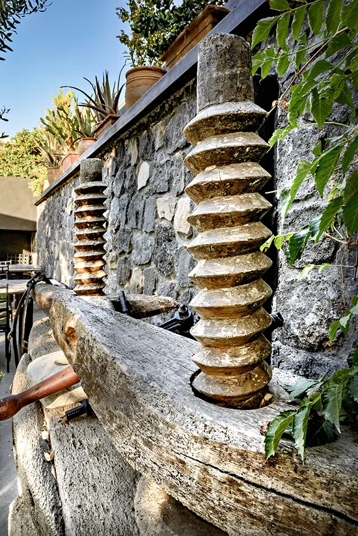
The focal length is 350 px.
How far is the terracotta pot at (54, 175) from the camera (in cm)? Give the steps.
Edges: (51, 167), (51, 184)
Actual span ≈ 30.6 cm
Span in pixels = 184 − 167 = 17 px
Depth = focal length × actual span / span in pixels = 350 × 30.6 / 17 = 630.0 cm
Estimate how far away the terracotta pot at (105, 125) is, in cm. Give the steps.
Edges: (93, 137), (118, 114)
Actual span ≈ 33.7 cm
Span in pixels = √((118 − 93)² + (137 − 114)²) = 34 px
Depth = focal length × actual span / span in pixels = 350 × 33.7 / 34 = 346.9 cm
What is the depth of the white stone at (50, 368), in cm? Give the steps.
Edges: (39, 356), (67, 408)
Actual span ≈ 20.7 cm
Span in pixels = √((67 − 39)² + (408 − 356)²) = 59 px
Depth = focal length × actual span / span in pixels = 350 × 20.7 / 59 = 122.8 cm
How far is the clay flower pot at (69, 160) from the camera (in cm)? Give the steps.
Edges: (61, 168), (77, 152)
Actual span ≈ 33.1 cm
Span in pixels = √((77 − 61)² + (168 − 152)²) = 23 px
Depth = focal length × actual span / span in pixels = 350 × 33.1 / 23 = 503.7 cm
